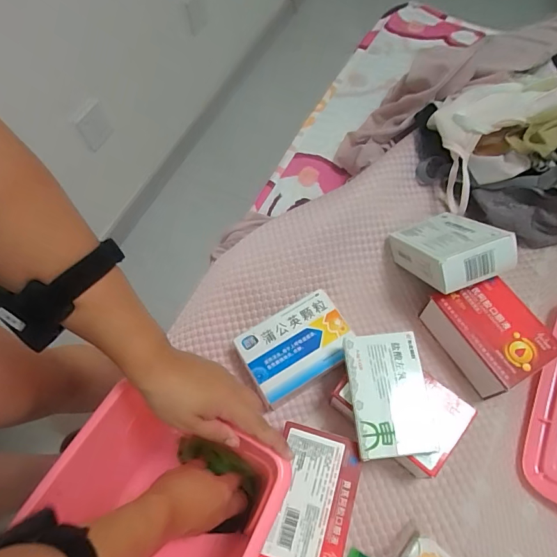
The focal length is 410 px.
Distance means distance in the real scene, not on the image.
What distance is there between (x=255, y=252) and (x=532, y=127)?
422 mm

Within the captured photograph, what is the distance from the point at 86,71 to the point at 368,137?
80.5 cm

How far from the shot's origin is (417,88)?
653mm

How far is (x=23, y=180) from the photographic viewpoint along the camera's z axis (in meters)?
0.28

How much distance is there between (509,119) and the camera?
0.55 metres

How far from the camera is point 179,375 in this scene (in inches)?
14.04

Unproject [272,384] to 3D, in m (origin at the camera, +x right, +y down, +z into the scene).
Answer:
(-0.007, 0.128, 0.489)

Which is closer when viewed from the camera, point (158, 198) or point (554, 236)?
point (554, 236)

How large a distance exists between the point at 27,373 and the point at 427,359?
54.7 centimetres

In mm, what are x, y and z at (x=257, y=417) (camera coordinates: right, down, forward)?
(-19, 125, 364)

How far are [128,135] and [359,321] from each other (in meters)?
0.99

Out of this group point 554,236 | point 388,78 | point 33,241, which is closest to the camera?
point 33,241

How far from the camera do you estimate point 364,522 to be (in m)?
0.47

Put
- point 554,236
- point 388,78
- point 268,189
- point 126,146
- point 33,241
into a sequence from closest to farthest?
1. point 33,241
2. point 554,236
3. point 268,189
4. point 388,78
5. point 126,146

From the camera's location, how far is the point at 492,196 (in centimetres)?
58.9

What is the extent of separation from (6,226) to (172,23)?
3.552ft

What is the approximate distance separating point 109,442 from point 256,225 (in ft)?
1.19

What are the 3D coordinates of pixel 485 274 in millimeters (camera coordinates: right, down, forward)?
(247, -5, 479)

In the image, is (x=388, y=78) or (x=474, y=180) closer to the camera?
(x=474, y=180)

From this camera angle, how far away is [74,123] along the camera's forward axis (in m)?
0.97

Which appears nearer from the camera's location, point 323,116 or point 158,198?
point 323,116

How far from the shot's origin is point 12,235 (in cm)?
28.1

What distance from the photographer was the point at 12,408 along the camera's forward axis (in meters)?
0.56
